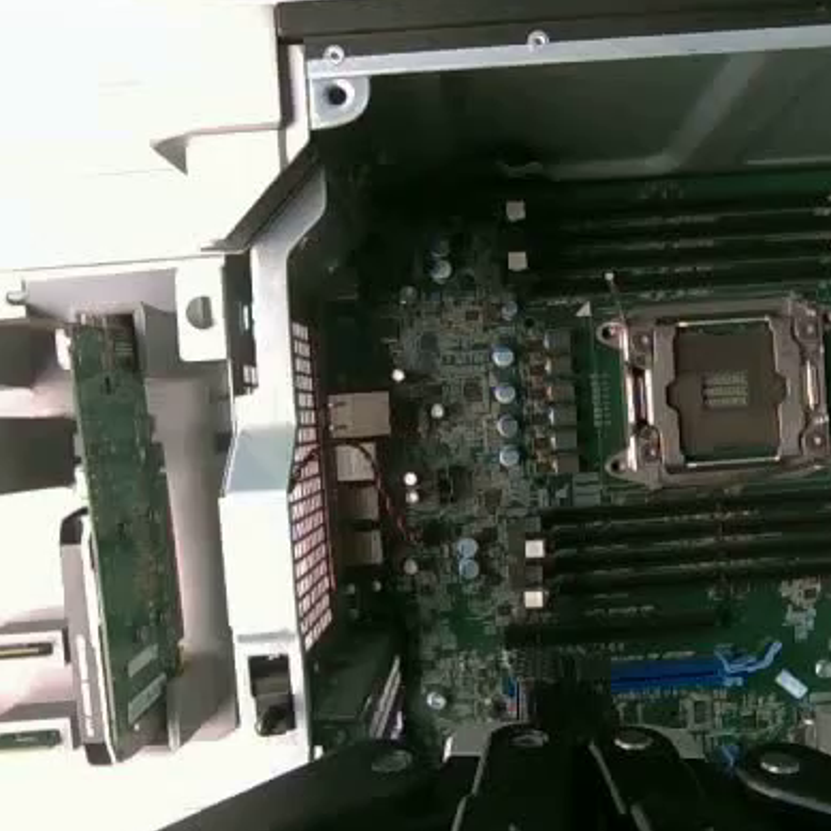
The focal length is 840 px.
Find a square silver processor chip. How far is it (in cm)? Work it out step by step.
Position in the image: (725, 381)
Edge pixels: (624, 399), (822, 385)
Apparent size = sqrt((822 - 624)**2 + (399 - 385)**2) = 198 px
Physical size ~ 8.3 cm
Depth = focal length * physical size / apparent size = 840 * 8.3 / 198 = 35.2 cm
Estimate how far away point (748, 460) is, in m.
0.35
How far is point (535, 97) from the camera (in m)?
0.27
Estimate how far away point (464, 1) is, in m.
0.20
